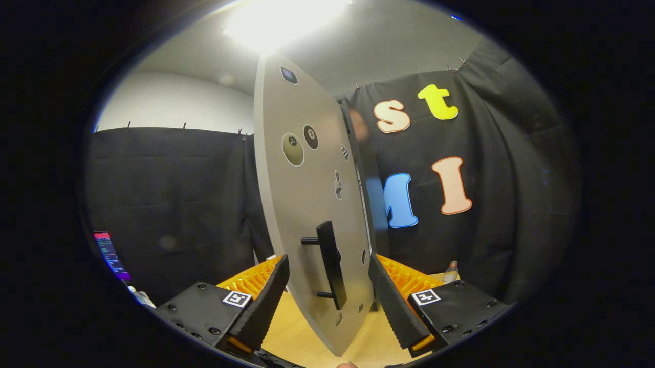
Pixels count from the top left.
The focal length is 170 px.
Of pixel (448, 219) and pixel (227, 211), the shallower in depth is pixel (448, 219).
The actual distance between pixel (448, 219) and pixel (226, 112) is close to 85.0 inches.
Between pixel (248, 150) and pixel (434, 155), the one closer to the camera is pixel (434, 155).
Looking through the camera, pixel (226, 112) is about 53.8 inches away.
